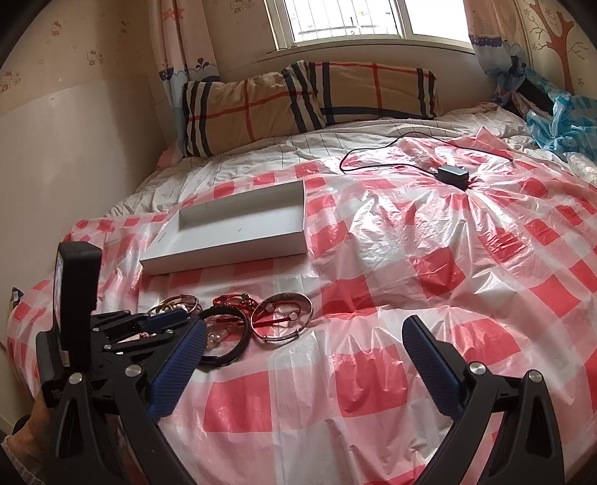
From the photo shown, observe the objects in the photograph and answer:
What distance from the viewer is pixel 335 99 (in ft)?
2.859

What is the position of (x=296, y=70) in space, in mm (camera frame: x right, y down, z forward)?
(-13, -759, 852)

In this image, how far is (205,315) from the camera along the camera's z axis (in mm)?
255

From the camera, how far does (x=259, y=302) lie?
0.265 meters

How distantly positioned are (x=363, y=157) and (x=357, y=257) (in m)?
0.404

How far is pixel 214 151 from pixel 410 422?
1.096 m

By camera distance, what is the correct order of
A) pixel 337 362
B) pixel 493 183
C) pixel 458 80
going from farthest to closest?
1. pixel 458 80
2. pixel 493 183
3. pixel 337 362

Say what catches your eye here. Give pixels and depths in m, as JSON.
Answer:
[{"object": "white box", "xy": [233, 234], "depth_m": 0.404}]

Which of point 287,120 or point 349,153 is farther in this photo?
point 287,120

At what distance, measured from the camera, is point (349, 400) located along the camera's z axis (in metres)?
0.138

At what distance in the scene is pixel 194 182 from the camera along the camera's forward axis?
742 mm

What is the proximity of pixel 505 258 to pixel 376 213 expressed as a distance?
0.190m

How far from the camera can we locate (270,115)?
34.59 inches

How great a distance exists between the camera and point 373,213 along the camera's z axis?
32.7cm

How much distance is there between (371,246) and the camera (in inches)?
11.11

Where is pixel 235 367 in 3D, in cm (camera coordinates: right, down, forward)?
(-5.8, 11.2, 19.0)

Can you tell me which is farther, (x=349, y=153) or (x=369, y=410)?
(x=349, y=153)

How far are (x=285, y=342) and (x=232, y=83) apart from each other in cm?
110.5
